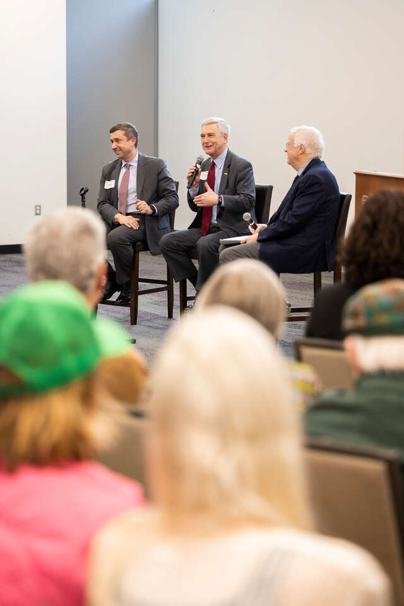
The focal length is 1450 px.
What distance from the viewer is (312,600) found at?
1313 millimetres

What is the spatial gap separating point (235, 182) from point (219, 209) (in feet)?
0.75

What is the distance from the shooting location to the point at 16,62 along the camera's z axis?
15783mm

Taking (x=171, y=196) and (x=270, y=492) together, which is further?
(x=171, y=196)

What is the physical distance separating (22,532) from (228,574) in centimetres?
44

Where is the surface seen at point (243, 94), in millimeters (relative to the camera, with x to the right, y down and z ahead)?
(473, -2350, 16327)

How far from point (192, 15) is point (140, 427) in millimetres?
15060

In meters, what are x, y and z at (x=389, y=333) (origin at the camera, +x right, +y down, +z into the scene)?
(0.34, 0.06, 2.64)

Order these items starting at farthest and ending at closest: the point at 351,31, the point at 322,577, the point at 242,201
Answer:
the point at 351,31
the point at 242,201
the point at 322,577

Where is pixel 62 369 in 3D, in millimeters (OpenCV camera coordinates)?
(-168, 80, 1738)

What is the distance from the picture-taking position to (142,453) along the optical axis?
2613 mm

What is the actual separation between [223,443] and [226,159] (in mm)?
9213

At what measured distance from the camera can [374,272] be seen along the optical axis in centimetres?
442

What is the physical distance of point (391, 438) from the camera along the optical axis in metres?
2.45

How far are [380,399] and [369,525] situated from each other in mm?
234

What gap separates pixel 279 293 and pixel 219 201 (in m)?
6.40

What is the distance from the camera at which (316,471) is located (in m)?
2.32

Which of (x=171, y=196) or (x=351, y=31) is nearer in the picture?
(x=171, y=196)

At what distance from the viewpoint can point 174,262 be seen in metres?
10.3

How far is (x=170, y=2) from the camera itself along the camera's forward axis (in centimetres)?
1776

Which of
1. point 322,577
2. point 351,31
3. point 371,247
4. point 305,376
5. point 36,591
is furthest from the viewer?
point 351,31

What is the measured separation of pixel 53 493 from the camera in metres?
1.75
